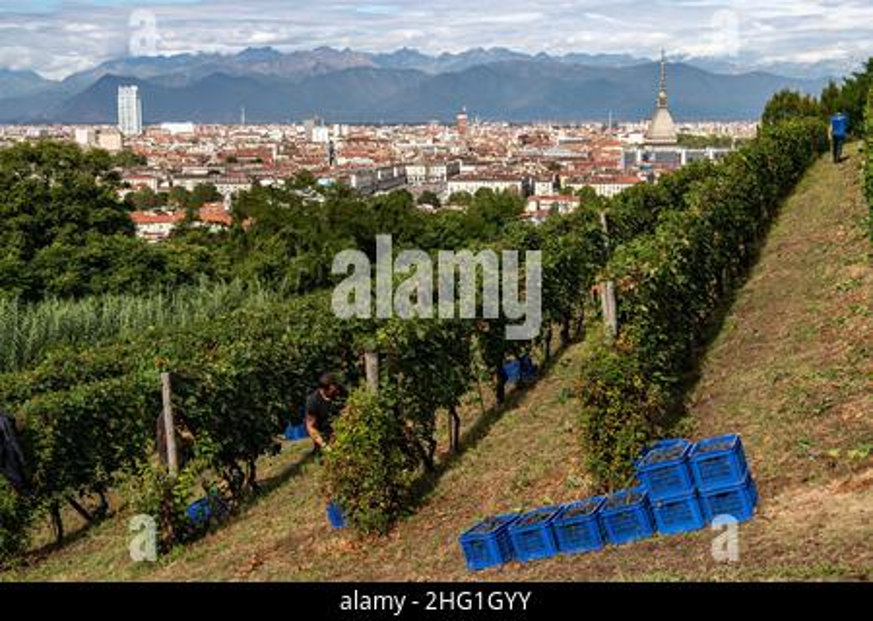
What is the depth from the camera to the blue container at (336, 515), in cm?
1033.6
